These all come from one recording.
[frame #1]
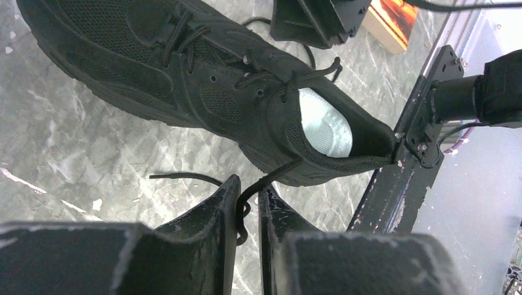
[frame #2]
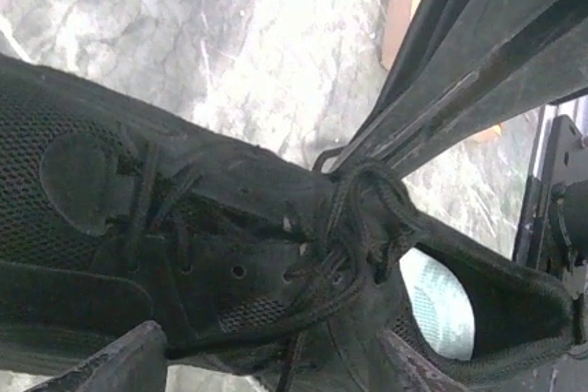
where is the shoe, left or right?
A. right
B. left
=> B.
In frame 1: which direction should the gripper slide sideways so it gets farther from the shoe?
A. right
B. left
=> A.
